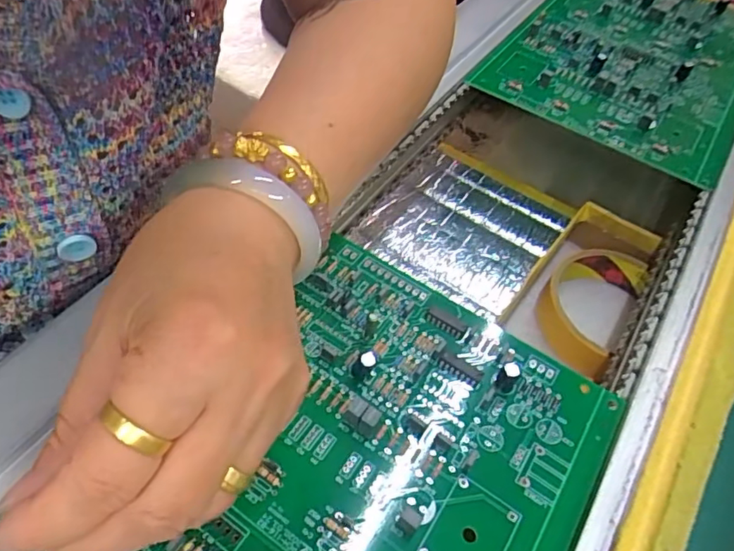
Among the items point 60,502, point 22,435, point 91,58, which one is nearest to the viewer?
point 60,502

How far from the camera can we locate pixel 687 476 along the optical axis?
0.212 m

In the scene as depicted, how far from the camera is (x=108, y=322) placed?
0.157 m

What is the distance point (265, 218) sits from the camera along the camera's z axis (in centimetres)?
19.0

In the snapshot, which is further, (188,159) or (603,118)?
(603,118)

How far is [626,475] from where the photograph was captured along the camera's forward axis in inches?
8.71

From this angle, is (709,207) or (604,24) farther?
(604,24)

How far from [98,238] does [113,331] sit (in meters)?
0.124

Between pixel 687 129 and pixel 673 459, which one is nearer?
pixel 673 459

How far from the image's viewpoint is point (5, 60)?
0.209 meters

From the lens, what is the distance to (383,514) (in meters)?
0.207

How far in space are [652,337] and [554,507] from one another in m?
0.103

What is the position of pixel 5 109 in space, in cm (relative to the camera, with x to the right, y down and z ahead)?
(-14.2, -6.5, 21.3)

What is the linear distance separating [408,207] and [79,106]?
0.866 feet

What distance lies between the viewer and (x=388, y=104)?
0.267 metres

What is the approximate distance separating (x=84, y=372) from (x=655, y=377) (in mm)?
230

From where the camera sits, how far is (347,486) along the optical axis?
0.697 ft

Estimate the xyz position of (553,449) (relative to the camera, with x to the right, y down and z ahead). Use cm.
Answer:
(7.5, 7.0, 23.2)

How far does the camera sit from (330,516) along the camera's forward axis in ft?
0.668

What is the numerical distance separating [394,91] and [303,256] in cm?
10.8

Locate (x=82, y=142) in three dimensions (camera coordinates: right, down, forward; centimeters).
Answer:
(-12.1, -5.6, 23.1)

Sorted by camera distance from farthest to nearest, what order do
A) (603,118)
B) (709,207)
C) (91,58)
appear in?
(603,118) → (709,207) → (91,58)

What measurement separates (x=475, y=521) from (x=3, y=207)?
22.9 cm
